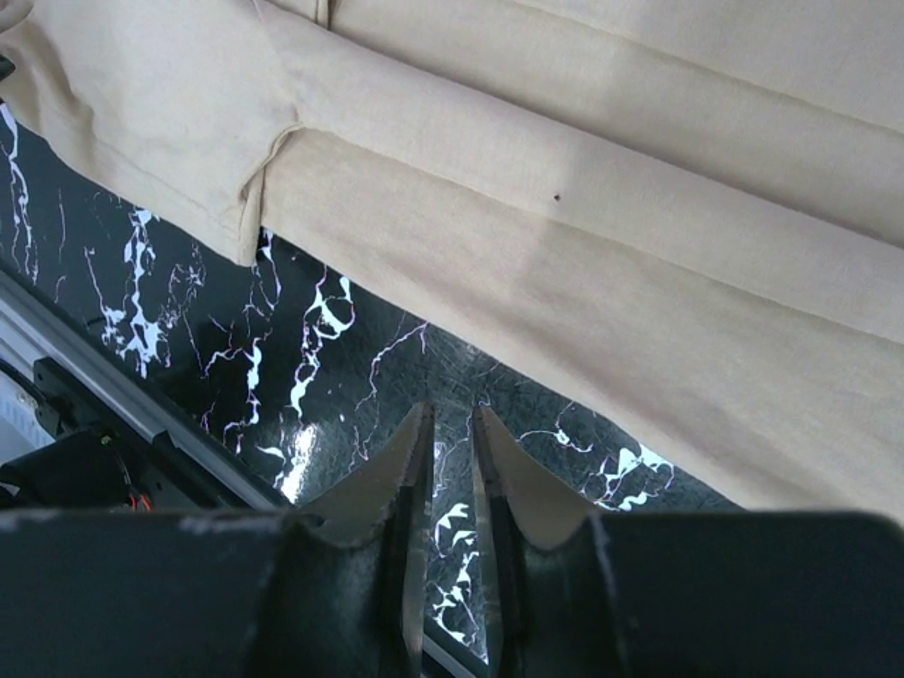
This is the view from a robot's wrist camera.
the tan cloth seen at column 478, row 187 lateral position vs fingertips (metres; count right as positive) = 0.010
jaw tips to the tan cloth seen at column 478, row 187 forward along the tool axis (metres) = 0.097
